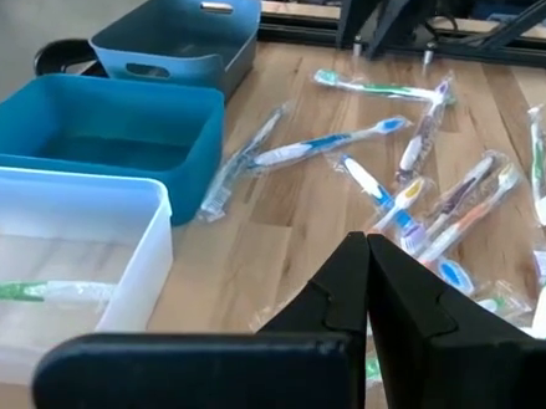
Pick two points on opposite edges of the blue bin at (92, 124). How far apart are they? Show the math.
Real span: about 19.4 cm
Opposite edges: (7, 101), (218, 164)
Span in pixels = sqrt((218 - 7)^2 + (164 - 101)^2) = 220 px
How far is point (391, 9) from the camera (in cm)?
32.5
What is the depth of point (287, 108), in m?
0.498
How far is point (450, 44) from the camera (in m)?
0.626
